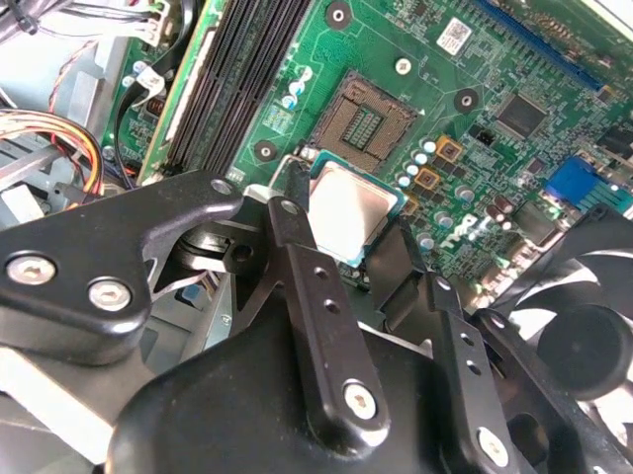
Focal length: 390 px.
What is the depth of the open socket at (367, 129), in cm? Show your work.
Physical size ≈ 4.1 cm
Edges: (330, 105), (395, 147)
Apparent size = √((395 - 330)² + (147 - 105)²) = 77 px
Distance from the camera = focal length · physical size / apparent size = 390 · 4.1 / 77 = 20.8 cm
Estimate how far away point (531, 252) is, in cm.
23.0
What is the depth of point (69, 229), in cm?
7.1
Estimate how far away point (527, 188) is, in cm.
21.7
